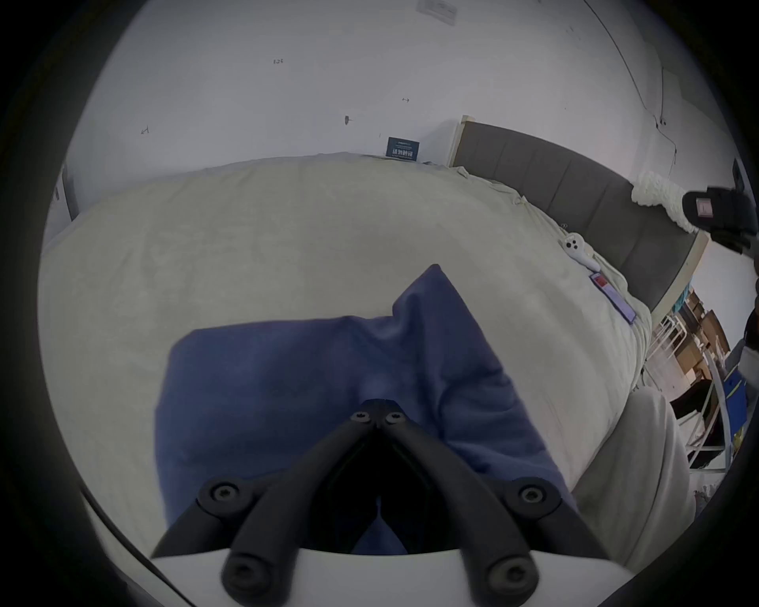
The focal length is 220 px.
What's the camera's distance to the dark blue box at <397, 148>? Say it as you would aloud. ninety-seven centimetres
